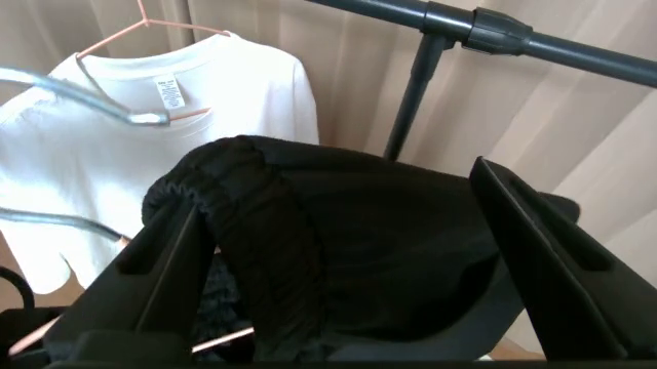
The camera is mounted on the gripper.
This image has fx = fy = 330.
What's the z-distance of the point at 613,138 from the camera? 54.8 cm
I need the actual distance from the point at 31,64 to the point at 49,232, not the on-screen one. 59.9 cm
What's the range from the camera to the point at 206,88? 46.1 cm
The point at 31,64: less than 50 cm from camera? No
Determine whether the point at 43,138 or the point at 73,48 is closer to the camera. The point at 43,138
